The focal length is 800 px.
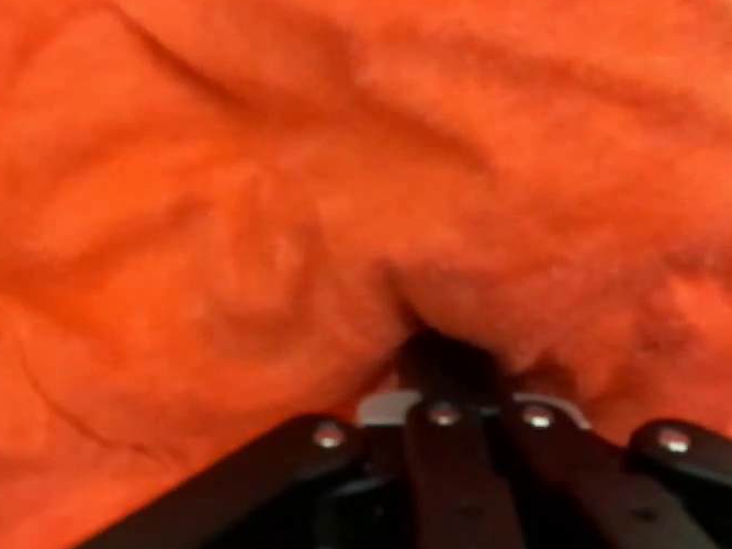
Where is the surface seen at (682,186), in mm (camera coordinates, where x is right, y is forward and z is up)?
(50, 134, 14)

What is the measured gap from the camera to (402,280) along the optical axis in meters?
0.14

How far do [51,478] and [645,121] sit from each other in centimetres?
12.7

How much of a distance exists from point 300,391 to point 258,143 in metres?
0.05

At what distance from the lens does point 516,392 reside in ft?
0.46

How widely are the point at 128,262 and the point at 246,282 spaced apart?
2.5 cm

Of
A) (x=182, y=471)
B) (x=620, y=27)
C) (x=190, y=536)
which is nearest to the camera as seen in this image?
(x=190, y=536)

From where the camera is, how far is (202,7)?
14.6cm

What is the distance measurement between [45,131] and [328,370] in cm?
7.1

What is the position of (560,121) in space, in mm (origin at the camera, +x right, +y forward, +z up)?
(31, 135, 25)

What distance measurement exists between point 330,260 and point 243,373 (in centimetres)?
2.9

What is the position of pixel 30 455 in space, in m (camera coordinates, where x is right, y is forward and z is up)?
(-0.065, 0.151, -0.035)

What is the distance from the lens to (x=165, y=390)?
0.15 meters

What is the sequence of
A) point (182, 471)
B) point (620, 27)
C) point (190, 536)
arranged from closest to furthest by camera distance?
1. point (190, 536)
2. point (620, 27)
3. point (182, 471)

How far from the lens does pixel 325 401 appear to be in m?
0.15

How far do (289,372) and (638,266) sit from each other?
64 millimetres

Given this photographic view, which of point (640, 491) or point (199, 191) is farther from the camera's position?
point (199, 191)

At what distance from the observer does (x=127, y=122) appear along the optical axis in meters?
0.15

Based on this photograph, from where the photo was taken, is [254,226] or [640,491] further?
[254,226]

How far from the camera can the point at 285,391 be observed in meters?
0.15

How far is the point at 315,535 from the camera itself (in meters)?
0.12

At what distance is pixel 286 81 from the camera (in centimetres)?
14.4

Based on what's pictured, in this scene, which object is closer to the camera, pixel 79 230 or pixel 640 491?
pixel 640 491
